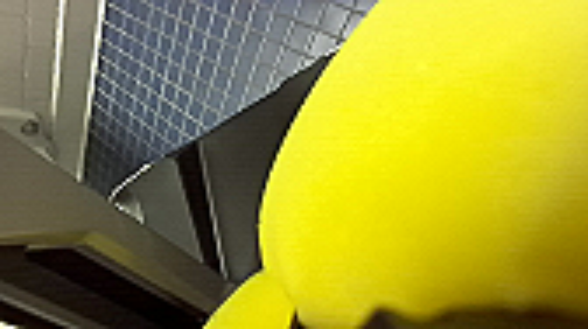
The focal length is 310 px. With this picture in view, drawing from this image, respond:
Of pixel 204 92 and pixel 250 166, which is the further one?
pixel 204 92

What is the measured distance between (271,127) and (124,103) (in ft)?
2.396

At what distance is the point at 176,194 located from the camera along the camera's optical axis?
1.524ft

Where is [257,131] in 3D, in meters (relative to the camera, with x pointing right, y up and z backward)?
(-0.039, 0.050, -0.426)

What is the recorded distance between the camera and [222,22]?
2.318ft

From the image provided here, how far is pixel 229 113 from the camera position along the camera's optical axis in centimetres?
74.5

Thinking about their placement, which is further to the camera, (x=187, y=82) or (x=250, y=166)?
(x=187, y=82)

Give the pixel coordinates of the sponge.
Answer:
(421, 159)

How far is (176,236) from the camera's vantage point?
47.1 centimetres

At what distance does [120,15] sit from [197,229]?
29.97 inches

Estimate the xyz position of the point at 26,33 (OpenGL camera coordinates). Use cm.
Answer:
(-68.9, 35.6, -80.6)

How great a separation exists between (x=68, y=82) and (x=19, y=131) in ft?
0.653

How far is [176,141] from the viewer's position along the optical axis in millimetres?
857

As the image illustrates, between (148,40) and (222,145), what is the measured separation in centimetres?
56.2

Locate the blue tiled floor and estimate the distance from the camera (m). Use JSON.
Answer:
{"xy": [197, 82], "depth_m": 0.779}

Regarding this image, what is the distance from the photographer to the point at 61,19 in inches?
33.33

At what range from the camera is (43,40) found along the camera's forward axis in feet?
2.768

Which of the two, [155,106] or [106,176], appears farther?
[106,176]

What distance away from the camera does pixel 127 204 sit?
1.720 feet
